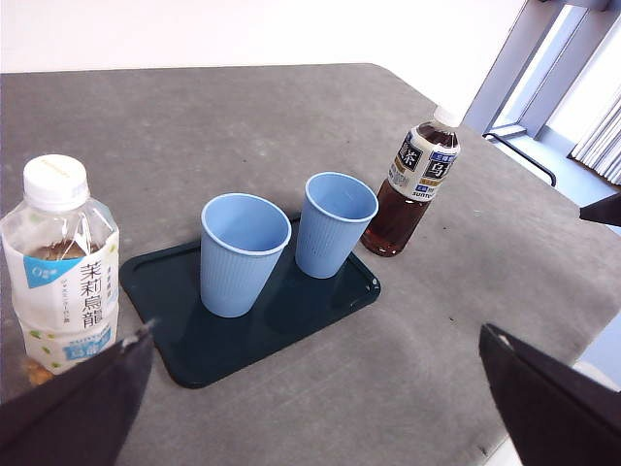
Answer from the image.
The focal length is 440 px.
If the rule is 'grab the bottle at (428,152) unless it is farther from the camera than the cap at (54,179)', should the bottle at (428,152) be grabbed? No
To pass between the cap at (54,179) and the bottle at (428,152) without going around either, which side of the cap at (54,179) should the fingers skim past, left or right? Right
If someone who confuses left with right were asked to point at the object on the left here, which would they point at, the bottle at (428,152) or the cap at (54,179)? The bottle
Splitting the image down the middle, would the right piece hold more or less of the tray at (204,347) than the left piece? Less
